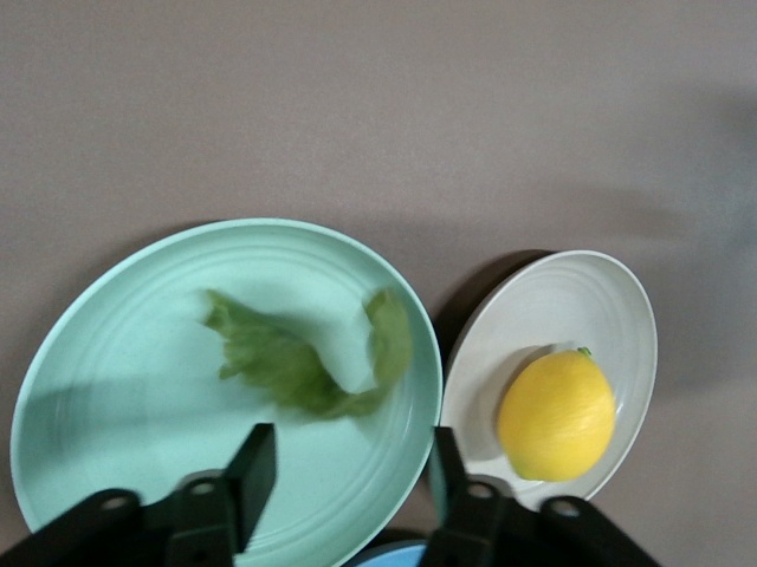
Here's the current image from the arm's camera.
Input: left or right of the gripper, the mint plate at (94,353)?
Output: Left
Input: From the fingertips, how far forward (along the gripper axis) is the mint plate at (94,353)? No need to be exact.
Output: 30 millimetres
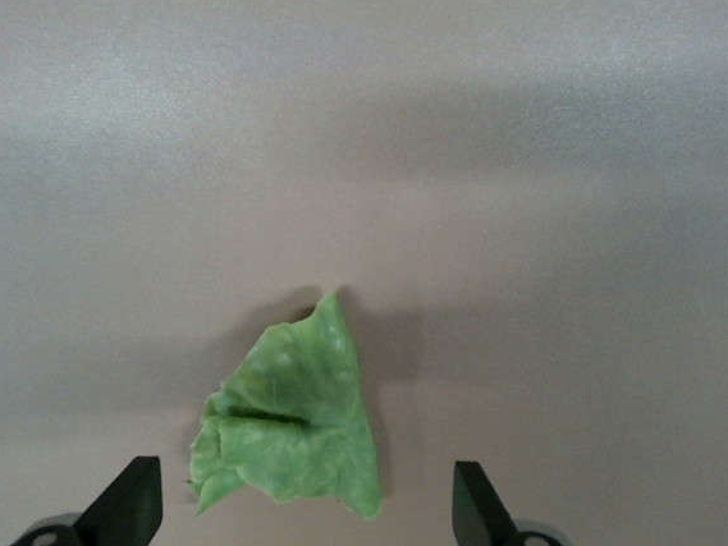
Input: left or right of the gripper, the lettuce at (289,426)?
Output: Left
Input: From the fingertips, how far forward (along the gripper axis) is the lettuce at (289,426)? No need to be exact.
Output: 62 millimetres
